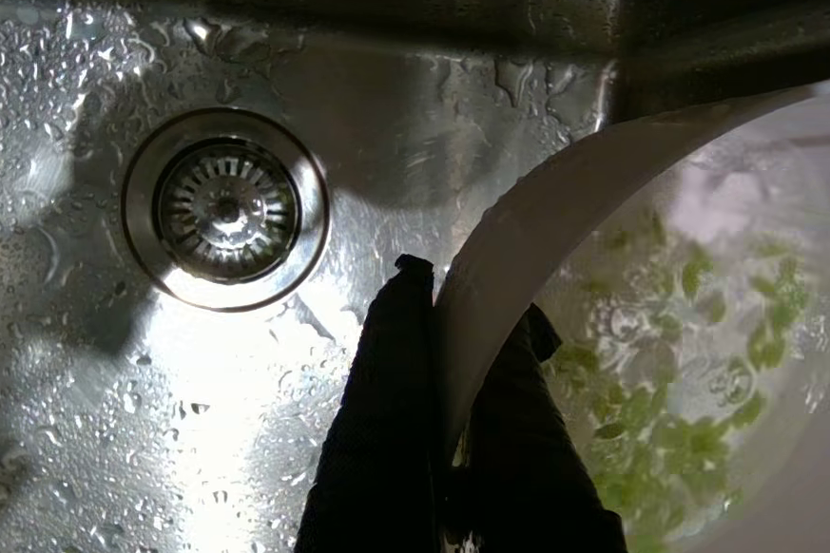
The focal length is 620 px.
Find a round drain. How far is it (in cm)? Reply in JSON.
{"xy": [223, 204], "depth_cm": 37.8}
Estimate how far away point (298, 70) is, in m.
0.367
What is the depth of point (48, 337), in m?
0.374
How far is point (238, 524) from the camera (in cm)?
44.0
